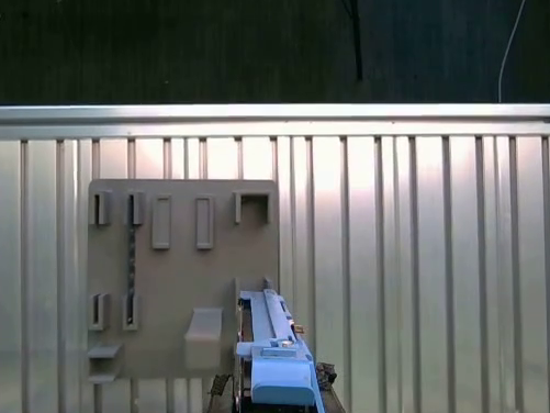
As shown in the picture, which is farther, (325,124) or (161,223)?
(325,124)

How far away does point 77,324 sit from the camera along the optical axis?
18.14 inches

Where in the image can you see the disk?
[273,344]

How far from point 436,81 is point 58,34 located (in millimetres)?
1155

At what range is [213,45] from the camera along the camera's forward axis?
51.08 inches

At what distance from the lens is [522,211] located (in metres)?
0.518

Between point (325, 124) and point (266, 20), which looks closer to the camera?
point (325, 124)

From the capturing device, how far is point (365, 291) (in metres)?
0.496

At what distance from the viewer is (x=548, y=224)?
1.707ft

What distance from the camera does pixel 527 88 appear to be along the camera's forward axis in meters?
1.407

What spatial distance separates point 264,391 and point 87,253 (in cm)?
39.7

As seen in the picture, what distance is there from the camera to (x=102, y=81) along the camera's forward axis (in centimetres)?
126.4

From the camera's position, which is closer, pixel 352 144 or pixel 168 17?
pixel 352 144

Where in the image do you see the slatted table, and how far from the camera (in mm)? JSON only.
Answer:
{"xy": [422, 274], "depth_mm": 503}

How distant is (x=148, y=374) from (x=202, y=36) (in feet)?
3.565

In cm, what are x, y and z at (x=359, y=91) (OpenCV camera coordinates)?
(25.5, -34.8, 134.0)

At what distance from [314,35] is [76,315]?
1.128 metres

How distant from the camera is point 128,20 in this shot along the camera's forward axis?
1276mm

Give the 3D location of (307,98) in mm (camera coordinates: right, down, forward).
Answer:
(98, -325, 1322)
